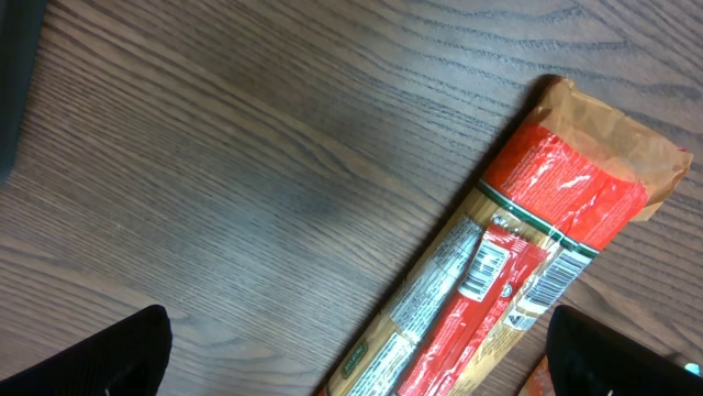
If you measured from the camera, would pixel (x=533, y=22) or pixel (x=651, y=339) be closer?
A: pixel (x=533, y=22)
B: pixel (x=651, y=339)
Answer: A
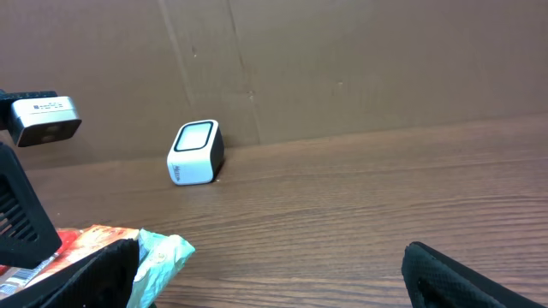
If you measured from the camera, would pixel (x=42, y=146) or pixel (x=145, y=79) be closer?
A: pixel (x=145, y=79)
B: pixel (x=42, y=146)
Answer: A
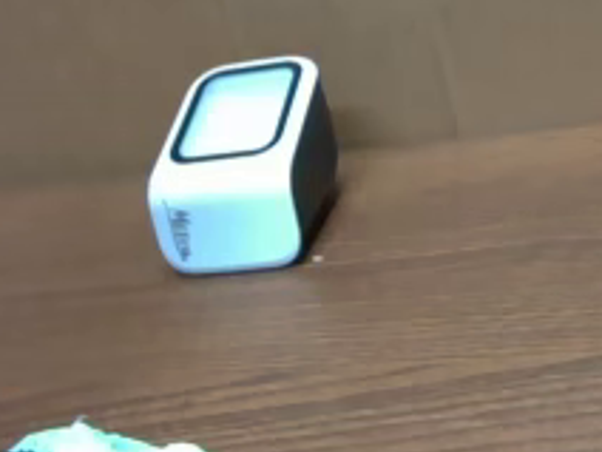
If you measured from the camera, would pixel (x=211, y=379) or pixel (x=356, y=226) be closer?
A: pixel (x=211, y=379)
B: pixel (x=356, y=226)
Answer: A
